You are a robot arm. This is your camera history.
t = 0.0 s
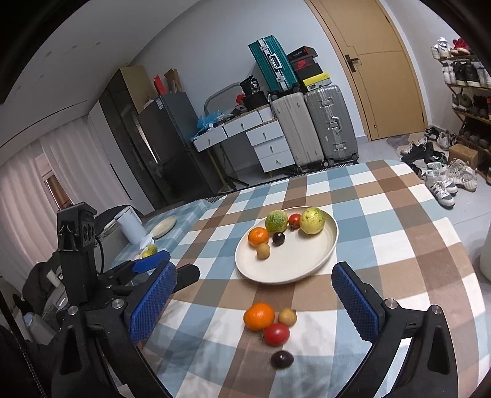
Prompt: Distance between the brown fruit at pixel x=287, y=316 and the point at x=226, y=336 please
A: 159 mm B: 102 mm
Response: B

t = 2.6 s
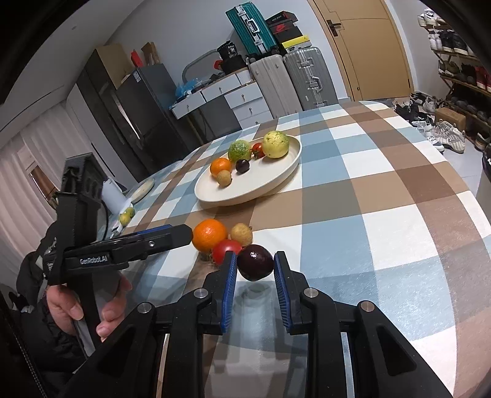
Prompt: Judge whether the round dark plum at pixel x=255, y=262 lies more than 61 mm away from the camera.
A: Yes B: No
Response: A

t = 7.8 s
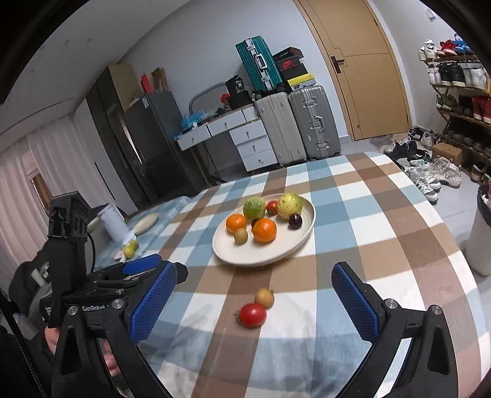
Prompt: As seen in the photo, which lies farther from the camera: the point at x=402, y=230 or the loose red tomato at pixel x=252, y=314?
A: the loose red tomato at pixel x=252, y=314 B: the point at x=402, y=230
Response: B

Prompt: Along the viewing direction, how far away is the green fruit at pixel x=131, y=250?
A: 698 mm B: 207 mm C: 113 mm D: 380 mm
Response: A

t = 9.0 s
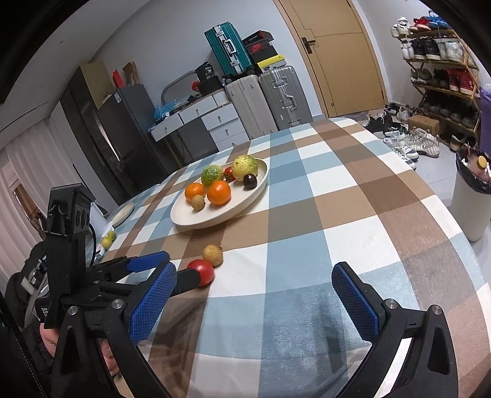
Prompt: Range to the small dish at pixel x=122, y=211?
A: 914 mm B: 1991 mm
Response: A

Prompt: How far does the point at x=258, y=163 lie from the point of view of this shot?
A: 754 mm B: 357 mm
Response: B

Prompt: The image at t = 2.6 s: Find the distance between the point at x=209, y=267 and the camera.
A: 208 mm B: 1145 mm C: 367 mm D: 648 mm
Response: A

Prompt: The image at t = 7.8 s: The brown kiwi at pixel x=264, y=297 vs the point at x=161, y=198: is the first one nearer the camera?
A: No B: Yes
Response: B

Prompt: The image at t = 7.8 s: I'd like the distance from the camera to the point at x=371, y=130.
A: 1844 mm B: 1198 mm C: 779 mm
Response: A

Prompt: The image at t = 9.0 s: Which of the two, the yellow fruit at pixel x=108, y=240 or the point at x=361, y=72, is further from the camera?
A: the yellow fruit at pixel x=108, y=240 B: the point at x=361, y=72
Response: B

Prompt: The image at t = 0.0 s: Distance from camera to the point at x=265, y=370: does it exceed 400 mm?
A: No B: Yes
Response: A

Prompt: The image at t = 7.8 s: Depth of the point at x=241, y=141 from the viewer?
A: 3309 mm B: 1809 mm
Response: B

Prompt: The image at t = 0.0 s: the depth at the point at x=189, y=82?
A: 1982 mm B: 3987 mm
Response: A

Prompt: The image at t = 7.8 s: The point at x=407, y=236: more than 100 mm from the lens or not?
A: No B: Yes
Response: B

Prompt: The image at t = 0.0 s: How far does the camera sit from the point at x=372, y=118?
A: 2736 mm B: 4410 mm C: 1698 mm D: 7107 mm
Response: C

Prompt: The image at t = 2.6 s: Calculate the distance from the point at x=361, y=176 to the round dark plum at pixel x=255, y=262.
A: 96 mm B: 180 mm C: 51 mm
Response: B

